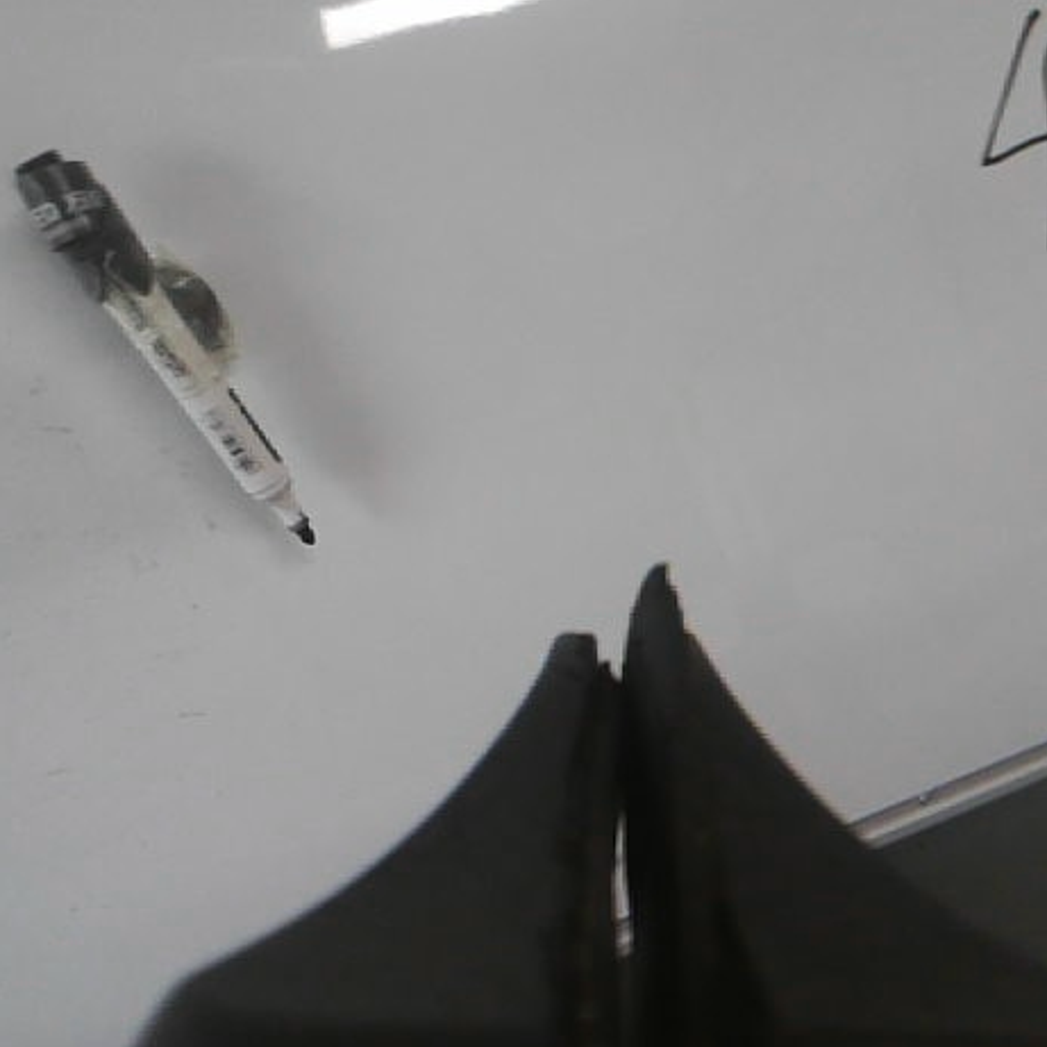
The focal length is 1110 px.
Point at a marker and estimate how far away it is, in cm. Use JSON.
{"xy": [162, 305], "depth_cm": 32.5}
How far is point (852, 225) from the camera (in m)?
0.405
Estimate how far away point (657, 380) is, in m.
0.401
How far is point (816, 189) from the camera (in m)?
0.396
